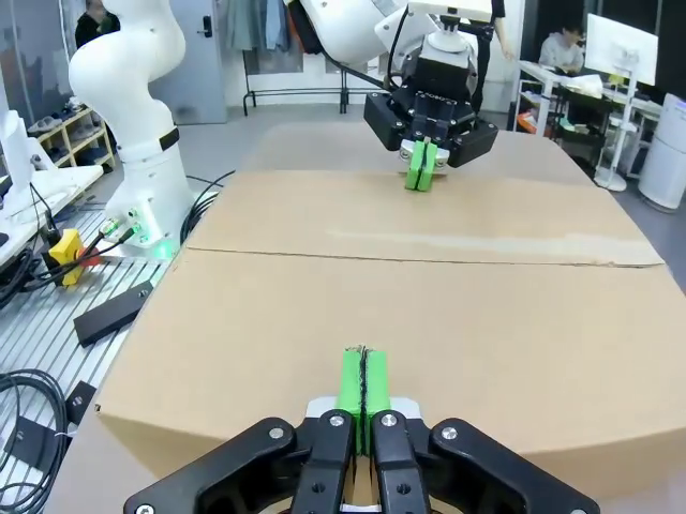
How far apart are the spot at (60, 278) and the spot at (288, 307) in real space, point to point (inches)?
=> 24.6
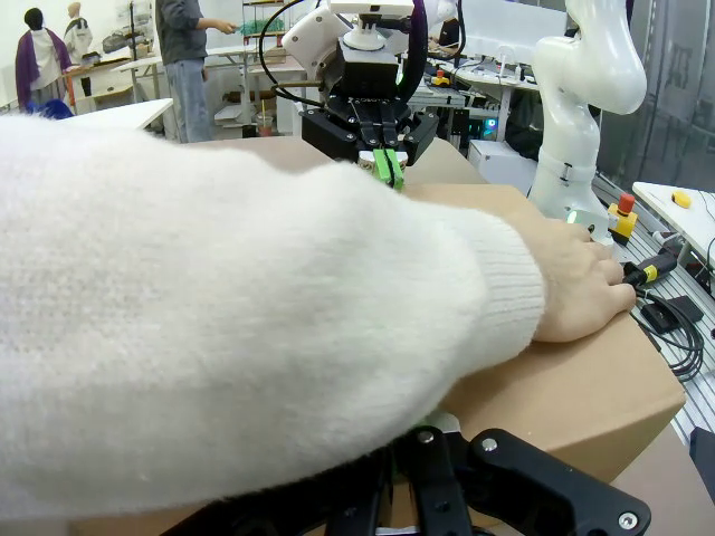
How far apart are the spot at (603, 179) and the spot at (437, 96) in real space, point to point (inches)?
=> 84.3
